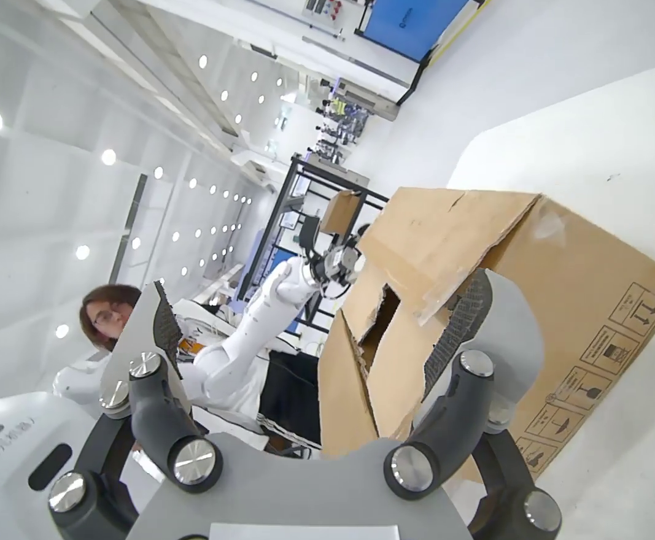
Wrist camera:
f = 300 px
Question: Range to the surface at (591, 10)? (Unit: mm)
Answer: Estimated at 1333 millimetres.

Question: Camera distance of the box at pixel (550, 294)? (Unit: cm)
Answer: Depth: 21.3 centimetres.

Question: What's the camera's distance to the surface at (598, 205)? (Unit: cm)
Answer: It's about 31.9 centimetres away.

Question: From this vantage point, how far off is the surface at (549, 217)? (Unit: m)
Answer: Roughly 0.197 metres from the viewpoint.

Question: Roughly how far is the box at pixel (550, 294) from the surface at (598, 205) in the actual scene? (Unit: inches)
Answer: Roughly 7.7 inches in a straight line.

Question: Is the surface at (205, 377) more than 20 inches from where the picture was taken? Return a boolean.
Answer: True

